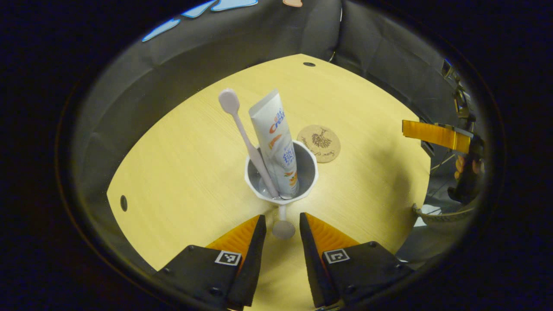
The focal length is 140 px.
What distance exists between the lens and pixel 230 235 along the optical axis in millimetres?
96

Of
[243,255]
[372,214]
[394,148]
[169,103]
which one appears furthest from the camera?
[169,103]

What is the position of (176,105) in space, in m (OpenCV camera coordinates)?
(-0.366, -0.220, 0.375)

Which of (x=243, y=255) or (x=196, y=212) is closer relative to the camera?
(x=243, y=255)

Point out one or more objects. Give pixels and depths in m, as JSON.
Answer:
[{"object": "light wood-grain desktop", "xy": [181, 164], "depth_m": 0.271}]

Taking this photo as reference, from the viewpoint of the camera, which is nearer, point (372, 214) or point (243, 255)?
point (243, 255)

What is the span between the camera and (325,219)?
223 millimetres

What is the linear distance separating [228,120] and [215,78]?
0.288 meters

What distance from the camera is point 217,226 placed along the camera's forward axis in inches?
8.46

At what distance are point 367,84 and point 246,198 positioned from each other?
0.698m

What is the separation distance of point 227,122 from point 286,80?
28.1 cm

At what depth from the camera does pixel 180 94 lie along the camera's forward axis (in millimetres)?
365

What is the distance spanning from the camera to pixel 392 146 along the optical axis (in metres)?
0.287

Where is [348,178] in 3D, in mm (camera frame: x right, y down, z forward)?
(150, 48, 259)

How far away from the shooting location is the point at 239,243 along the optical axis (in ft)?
0.276

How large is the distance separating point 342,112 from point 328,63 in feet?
1.566

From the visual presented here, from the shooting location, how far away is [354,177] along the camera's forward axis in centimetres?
25.9

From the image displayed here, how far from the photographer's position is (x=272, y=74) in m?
0.440
